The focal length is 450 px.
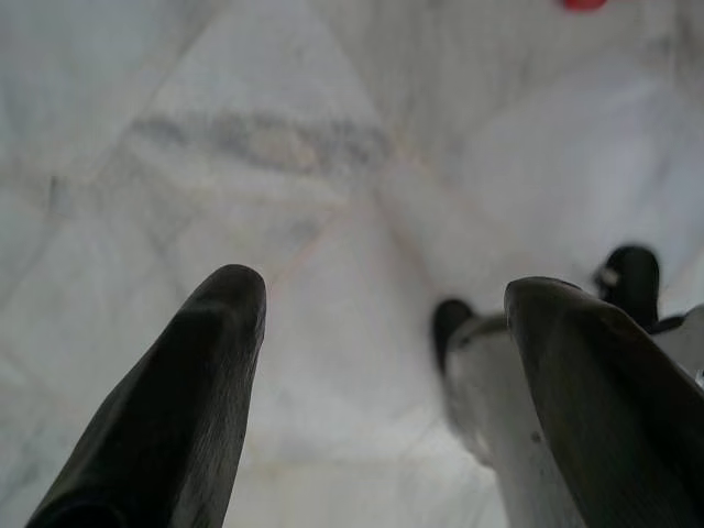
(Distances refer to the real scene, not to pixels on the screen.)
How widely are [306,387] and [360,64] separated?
1.501 ft

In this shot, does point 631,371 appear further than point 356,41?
No

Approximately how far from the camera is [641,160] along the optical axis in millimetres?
583

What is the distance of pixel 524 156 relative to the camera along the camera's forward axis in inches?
23.49

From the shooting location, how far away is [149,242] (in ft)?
2.146

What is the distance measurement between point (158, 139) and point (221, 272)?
630 millimetres

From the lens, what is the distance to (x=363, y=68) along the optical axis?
614 millimetres

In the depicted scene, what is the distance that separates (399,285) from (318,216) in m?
0.148

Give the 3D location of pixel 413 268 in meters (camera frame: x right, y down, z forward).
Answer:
(0.082, 0.010, 0.616)

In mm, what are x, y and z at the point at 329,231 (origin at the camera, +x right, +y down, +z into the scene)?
(-33, -42, 626)

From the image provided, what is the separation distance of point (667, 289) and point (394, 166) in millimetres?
398

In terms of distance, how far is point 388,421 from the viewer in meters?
0.627

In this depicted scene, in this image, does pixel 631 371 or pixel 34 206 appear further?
pixel 34 206

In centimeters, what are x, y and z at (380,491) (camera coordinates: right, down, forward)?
(3.9, 32.6, 63.4)

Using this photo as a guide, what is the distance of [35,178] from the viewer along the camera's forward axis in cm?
67.1

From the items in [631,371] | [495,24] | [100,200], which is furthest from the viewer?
[100,200]

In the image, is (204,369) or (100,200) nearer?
(204,369)

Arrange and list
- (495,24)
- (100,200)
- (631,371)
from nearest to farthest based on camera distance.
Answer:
(631,371), (495,24), (100,200)

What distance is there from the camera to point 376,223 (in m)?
0.619

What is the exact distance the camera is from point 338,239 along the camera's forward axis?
0.625 m

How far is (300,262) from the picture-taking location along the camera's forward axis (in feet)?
2.072

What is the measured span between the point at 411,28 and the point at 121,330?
1.973ft

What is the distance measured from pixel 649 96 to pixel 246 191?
0.553m
